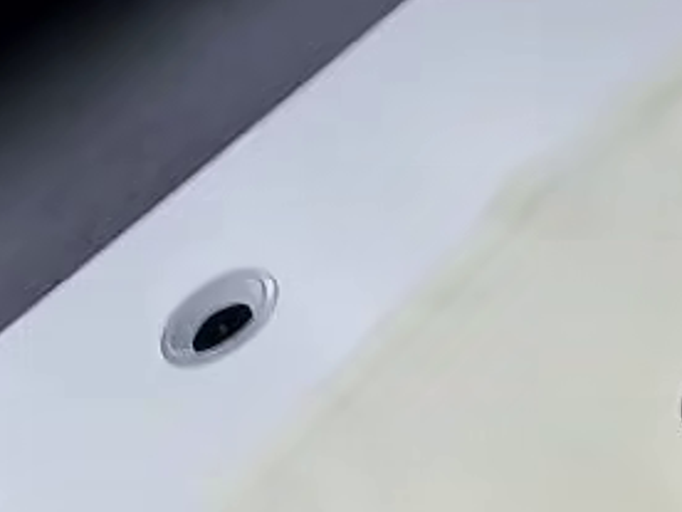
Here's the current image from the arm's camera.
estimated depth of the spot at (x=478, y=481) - 0.228m
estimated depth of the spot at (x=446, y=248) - 0.350m
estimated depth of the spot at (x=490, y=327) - 0.288m
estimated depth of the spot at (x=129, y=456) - 0.337m
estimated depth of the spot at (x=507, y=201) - 0.355m
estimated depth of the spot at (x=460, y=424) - 0.252m
